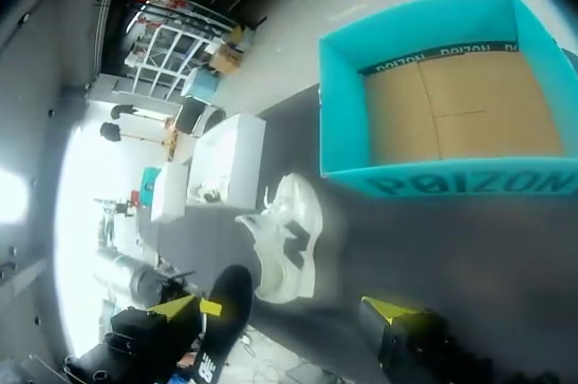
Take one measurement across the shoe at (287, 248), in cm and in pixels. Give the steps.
Real size ≈ 22.0 cm
Opposite edges: (274, 199), (301, 297)
Size in the image = √((301 - 274)² + (297 - 199)²) = 102 px
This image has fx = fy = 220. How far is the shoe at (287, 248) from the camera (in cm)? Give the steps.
Distance = focal length · real size / size in the image = 220 · 22.0 / 102 = 47.5 cm
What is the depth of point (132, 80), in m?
3.334
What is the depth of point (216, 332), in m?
0.351
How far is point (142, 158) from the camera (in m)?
3.743
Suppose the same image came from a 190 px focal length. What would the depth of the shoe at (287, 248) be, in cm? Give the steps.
Distance = focal length · real size / size in the image = 190 · 22.0 / 102 = 41.0 cm
